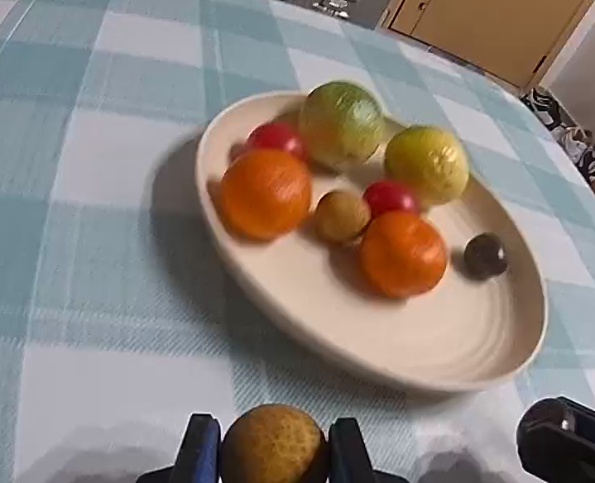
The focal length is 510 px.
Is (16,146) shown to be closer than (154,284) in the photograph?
No

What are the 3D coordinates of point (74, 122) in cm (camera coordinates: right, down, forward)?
(-11.8, -6.6, 25.0)

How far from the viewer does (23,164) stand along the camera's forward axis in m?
0.217

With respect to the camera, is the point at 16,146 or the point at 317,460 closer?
the point at 317,460

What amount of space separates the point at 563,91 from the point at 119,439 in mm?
2716

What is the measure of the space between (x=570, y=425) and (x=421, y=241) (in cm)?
10.4

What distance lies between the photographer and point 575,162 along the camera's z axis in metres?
1.850

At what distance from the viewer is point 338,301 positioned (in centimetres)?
22.8

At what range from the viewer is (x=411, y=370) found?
21.6 cm

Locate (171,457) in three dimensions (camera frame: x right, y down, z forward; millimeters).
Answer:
(-42, 71, 154)

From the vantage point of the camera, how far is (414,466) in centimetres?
18.6

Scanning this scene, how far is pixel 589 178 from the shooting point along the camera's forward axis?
175.9cm

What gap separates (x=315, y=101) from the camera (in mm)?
271

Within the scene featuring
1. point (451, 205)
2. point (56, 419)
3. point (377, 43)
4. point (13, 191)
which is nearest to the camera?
point (56, 419)

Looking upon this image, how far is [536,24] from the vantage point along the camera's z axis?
84.76 inches

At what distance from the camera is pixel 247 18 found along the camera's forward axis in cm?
43.0

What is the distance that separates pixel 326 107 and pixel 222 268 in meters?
0.107

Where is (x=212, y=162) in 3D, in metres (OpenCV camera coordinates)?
(-0.040, -0.038, 0.238)

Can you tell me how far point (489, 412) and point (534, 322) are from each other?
0.056 m

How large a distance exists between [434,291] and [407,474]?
10.4cm

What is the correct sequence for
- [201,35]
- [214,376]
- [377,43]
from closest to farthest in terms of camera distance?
[214,376] → [201,35] → [377,43]

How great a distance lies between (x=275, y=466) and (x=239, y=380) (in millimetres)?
78
